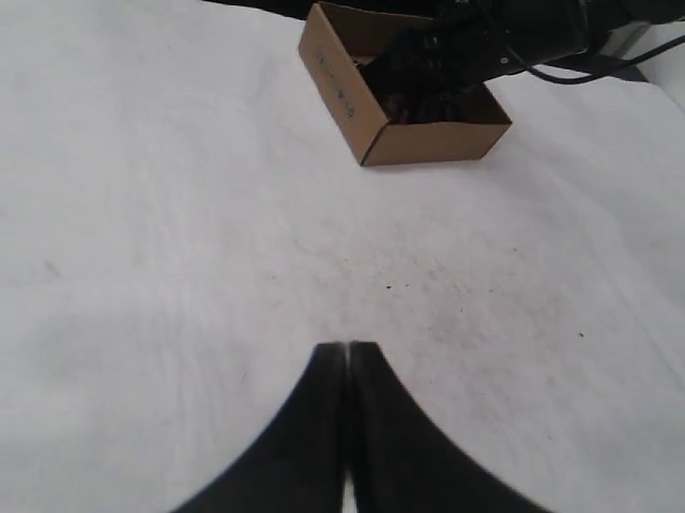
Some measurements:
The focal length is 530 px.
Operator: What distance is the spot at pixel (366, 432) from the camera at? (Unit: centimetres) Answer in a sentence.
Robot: The spot at pixel (366, 432) is at a depth of 8.2 cm.
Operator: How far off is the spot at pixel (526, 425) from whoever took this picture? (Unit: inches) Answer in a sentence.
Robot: From the viewpoint of this photo, the spot at pixel (526, 425) is 13.9 in away.
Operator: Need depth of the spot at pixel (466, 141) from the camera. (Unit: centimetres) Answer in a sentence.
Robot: The distance between the lens and the spot at pixel (466, 141) is 48.4 cm.
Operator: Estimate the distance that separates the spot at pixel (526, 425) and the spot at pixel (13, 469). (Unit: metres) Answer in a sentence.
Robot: Measured point to point, the spot at pixel (526, 425) and the spot at pixel (13, 469) are 0.293 m apart.
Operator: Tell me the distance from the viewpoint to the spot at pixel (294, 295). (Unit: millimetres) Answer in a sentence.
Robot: Relative to the camera, the spot at pixel (294, 295) sits at a depth of 344 mm.
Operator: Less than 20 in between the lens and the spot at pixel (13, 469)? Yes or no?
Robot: Yes.
